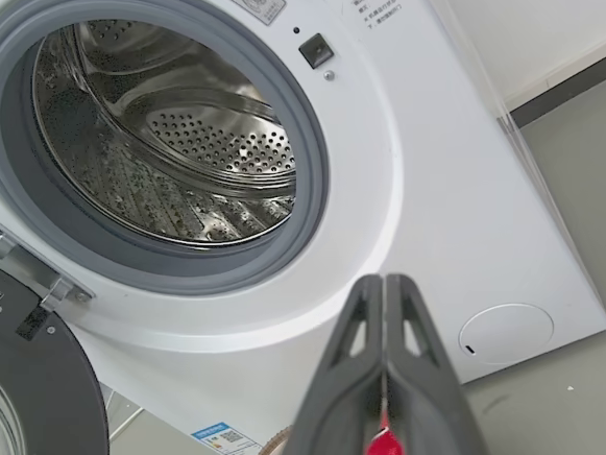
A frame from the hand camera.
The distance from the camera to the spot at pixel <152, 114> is 915 millimetres.
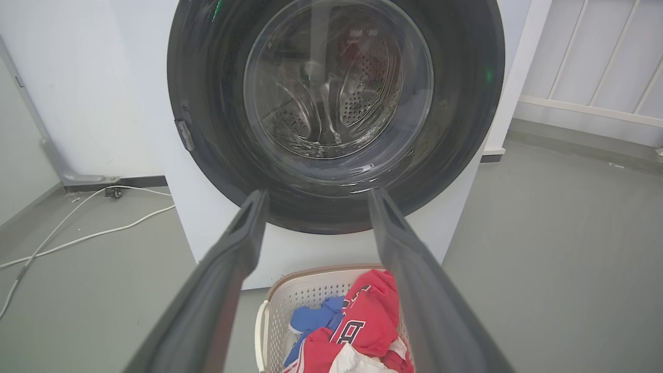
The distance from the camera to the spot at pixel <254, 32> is 347 millimetres.
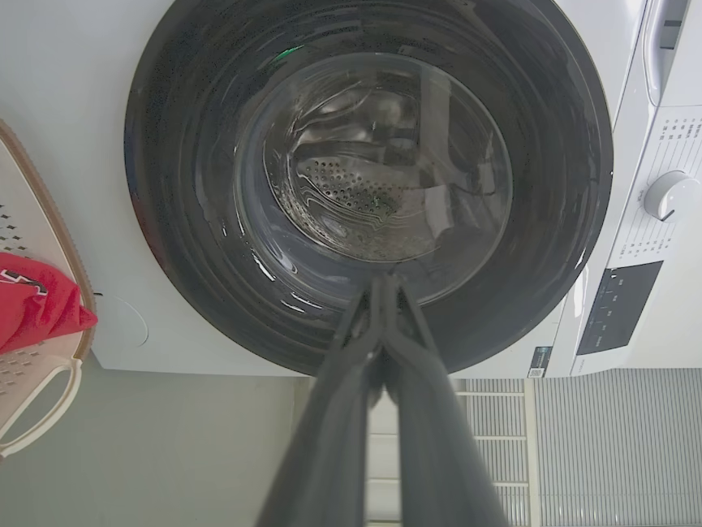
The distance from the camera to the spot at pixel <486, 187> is 430 millimetres.
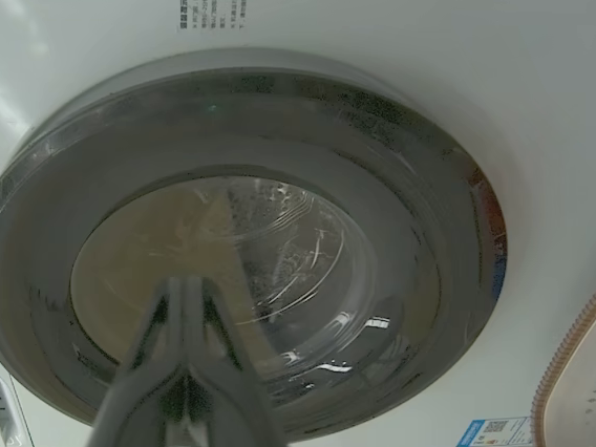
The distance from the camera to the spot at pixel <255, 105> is 355 millimetres.
